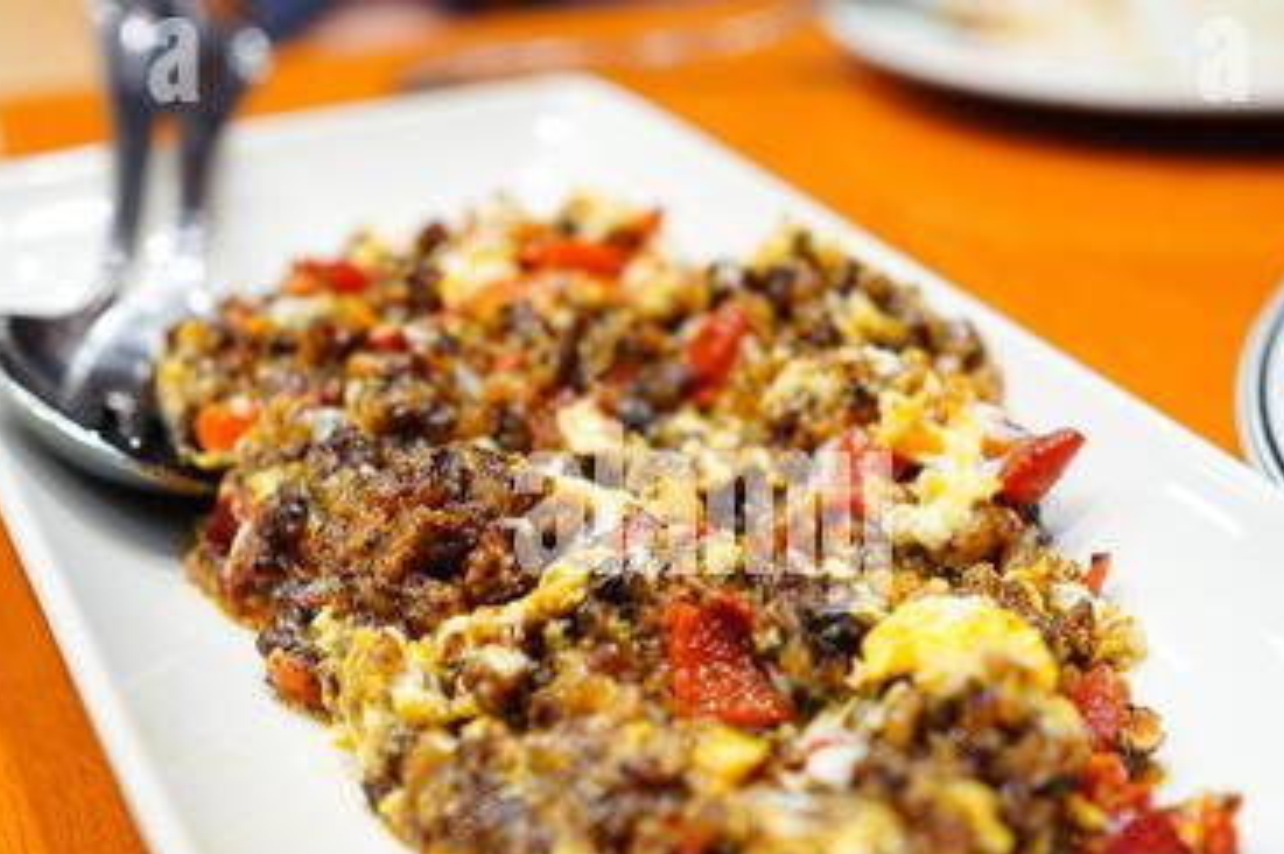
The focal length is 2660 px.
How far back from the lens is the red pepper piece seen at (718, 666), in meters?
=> 0.47 meters
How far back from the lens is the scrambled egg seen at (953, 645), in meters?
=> 0.45 meters
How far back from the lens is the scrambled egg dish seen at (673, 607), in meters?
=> 0.47 meters
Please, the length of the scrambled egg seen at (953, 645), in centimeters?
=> 3 centimeters
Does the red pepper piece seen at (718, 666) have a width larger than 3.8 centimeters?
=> no
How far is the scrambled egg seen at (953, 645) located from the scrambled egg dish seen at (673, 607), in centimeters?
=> 5 centimeters
